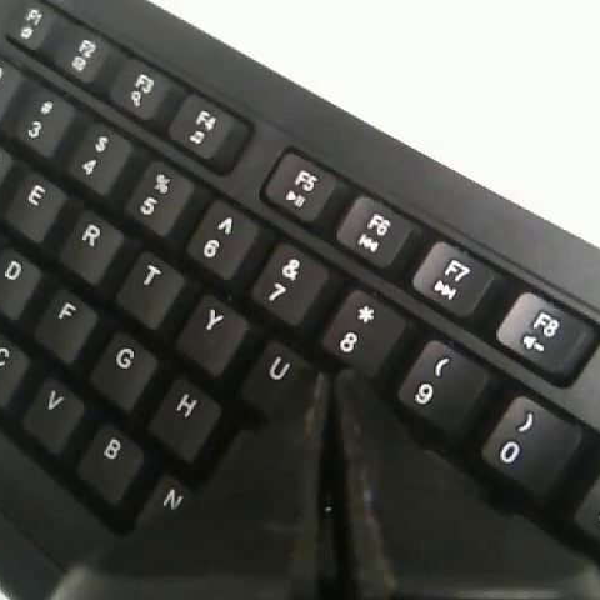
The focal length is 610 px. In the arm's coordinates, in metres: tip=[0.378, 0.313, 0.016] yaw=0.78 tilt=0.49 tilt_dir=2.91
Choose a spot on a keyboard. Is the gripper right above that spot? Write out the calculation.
Keyboard: at (166, 236)
Where the gripper would land: (341, 438)
Offset right in the picture ≈ -0.043 m
Offset up in the picture ≈ 0.044 m
Picture right, in the arm's axes = (cos(yaw), sin(yaw)) = (cos(0.78), sin(0.78)) = (0.711, 0.703)
Picture up, in the arm's axes = (-sin(yaw), cos(yaw)) = (-0.703, 0.711)
Move = offset right × picture right + offset up × picture up = -0.043 × (0.711, 0.703) + 0.044 × (-0.703, 0.711) = (-0.062, 0.001) m
New position = tip + move = (0.378, 0.313) + (-0.062, 0.001) = (0.316, 0.314) m
Distance to move = √((-0.062)² + 0.001²) = 0.062 m
Lined up (within 0.02 m)? 0.062 ≥ 0.02, so no
